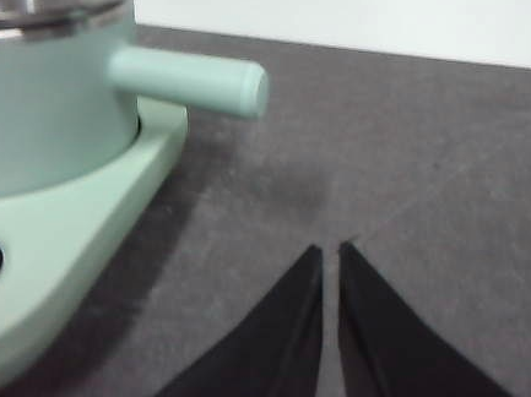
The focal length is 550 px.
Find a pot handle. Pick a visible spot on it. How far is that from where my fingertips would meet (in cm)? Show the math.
Where the fingertips would meet: at (333, 263), depth: about 12.3 cm
Pot handle: at (229, 86), depth: about 29.1 cm
Forward = object depth - fingertip depth = 29.1 - 12.3 = 16.8 cm
Right of the fingertips: about -5.3 cm
Down from the fingertips: about -5.3 cm
Total distance = sqrt(forward^2 + right^2 + down^2) = sqrt(16.8^2 + (-5.3)^2 + (-5.3)^2) = 18.4 cm
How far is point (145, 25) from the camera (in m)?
0.732
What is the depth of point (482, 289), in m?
0.336
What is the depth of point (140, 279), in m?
0.318
